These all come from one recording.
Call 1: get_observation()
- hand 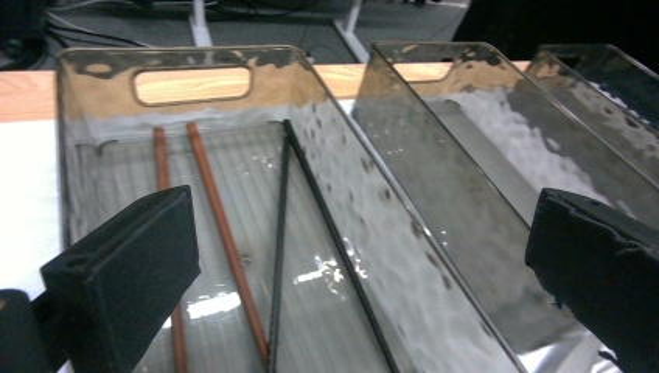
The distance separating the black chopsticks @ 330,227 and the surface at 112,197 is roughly 15.1 cm.
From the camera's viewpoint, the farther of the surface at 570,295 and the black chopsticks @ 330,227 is the black chopsticks @ 330,227.
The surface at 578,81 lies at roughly 36.6 cm from the camera.
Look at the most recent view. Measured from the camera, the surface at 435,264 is 17.3 cm away.
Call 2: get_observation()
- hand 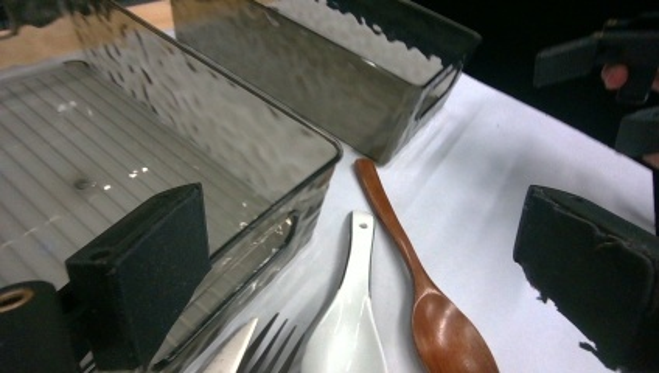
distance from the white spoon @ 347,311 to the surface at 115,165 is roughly 17.7 cm
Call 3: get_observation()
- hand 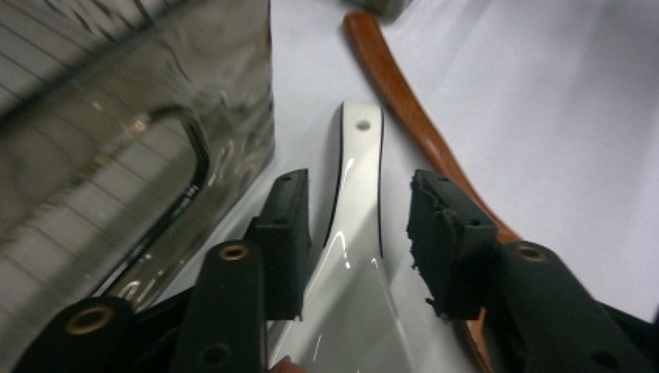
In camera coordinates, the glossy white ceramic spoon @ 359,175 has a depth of 11.5 cm.
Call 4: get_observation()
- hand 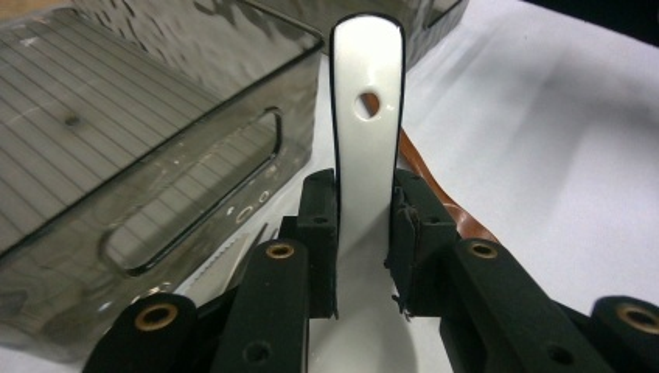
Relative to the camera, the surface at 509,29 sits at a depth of 32.7 cm.
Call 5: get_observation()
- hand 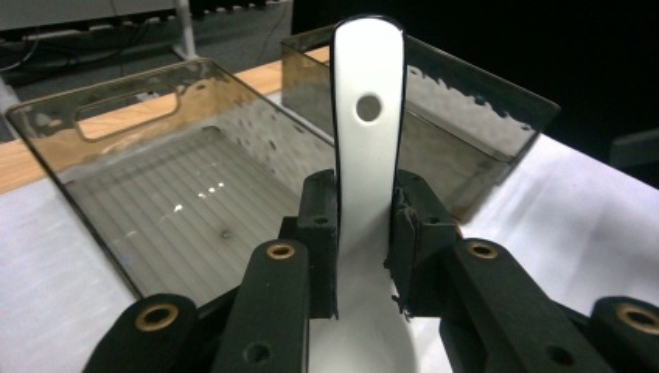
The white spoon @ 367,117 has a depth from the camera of 8.9 cm.
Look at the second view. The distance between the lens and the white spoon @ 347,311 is 18.4 cm.
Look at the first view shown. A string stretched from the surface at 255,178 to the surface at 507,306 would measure 20.0 cm.
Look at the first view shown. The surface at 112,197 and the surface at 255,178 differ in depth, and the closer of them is the surface at 112,197.
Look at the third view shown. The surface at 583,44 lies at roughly 18.0 cm from the camera.
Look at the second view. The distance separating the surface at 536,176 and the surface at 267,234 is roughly 28.6 cm.
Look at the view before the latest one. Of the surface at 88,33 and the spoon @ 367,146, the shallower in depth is the spoon @ 367,146.
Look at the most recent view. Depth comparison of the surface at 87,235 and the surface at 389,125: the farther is the surface at 87,235.
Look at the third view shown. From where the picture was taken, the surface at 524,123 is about 15.1 cm away.
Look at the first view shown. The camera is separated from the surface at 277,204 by 25.5 cm.
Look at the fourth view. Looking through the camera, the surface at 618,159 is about 23.0 cm away.
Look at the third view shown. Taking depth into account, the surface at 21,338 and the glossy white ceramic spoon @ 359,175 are 10.3 cm apart.
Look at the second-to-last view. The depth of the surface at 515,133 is 23.7 cm.
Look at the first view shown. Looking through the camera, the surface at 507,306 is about 21.9 cm away.
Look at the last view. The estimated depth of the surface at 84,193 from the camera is 27.3 cm.
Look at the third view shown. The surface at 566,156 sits 14.5 cm from the camera.
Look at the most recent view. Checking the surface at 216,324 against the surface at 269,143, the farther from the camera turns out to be the surface at 269,143.
